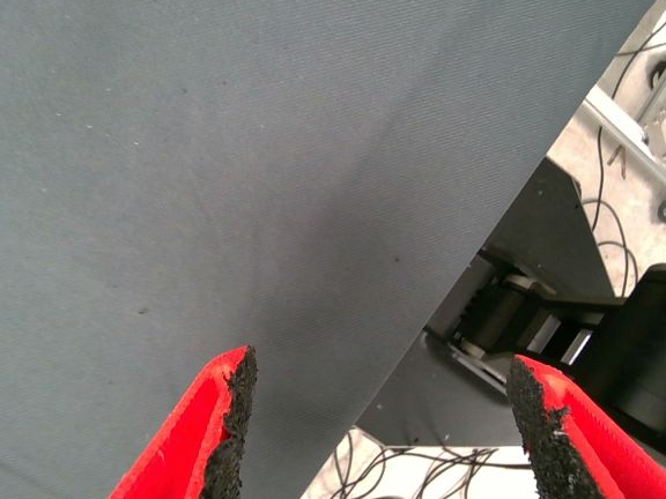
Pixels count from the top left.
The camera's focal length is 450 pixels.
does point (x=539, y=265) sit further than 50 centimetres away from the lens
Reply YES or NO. YES
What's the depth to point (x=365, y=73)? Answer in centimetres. 16.3 centimetres
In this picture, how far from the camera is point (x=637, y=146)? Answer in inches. 40.0 inches
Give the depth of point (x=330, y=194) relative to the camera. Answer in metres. 0.164 metres
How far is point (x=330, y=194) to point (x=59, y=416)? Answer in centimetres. 12.2 centimetres
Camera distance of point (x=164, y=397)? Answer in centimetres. 15.9 centimetres
